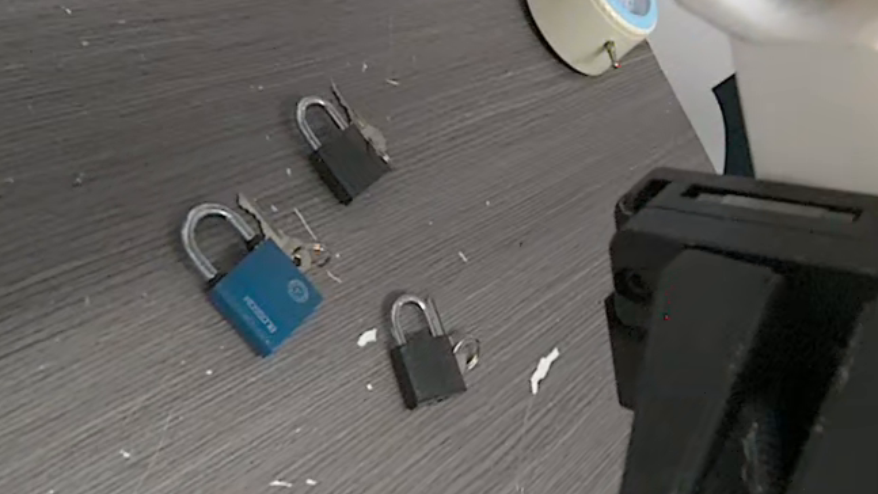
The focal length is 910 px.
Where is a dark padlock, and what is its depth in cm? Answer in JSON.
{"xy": [437, 357], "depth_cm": 43.4}
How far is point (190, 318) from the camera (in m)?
0.366
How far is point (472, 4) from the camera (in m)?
0.573
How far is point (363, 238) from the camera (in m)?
0.443
